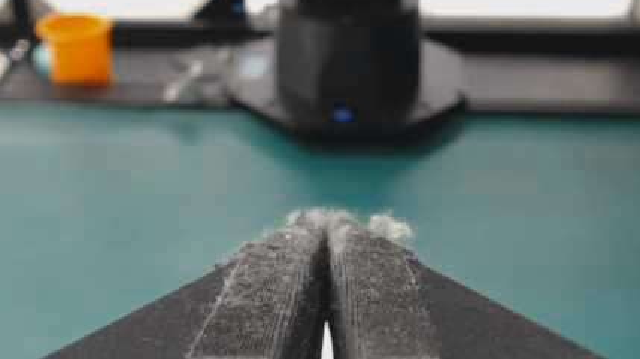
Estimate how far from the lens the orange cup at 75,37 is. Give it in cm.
Its depth is about 84.5 centimeters.
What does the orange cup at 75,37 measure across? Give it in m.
Something like 0.052 meters.
